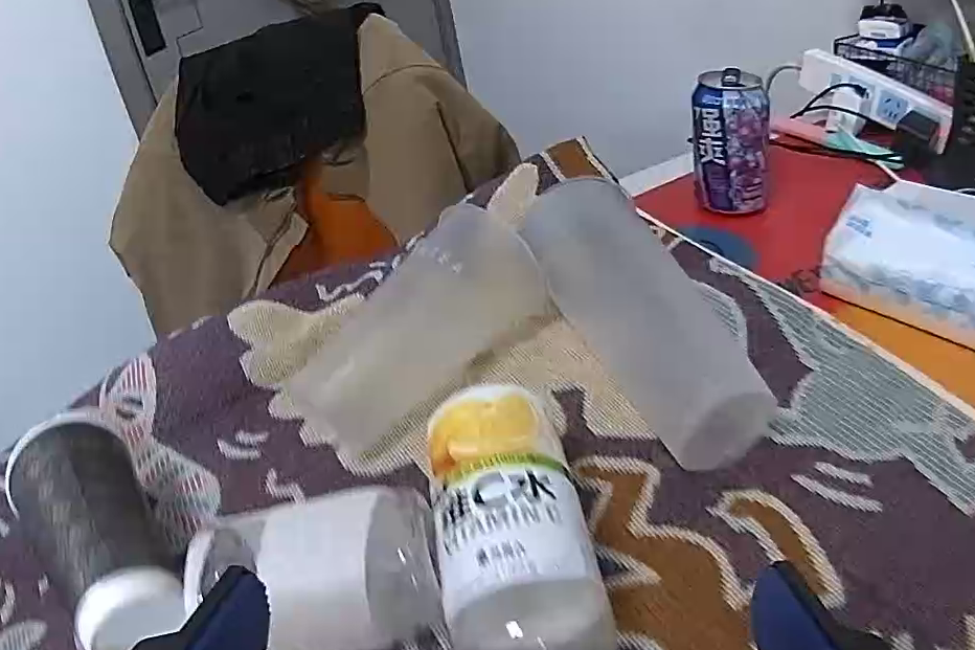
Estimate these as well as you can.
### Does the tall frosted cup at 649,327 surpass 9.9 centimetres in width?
nope

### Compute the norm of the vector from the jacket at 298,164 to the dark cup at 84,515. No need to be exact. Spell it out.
sixty-eight centimetres

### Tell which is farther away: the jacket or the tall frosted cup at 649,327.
the jacket

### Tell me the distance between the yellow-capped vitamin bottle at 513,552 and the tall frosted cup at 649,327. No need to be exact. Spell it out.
fourteen centimetres

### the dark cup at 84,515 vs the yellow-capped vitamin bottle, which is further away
the dark cup

